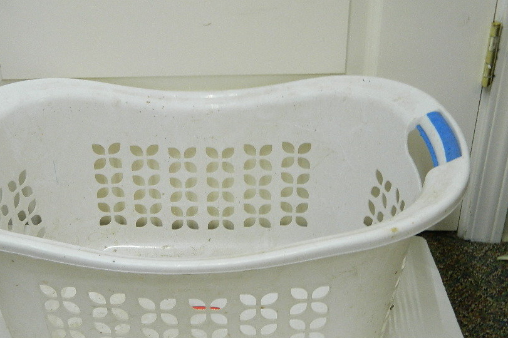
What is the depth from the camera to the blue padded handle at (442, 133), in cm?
92.1
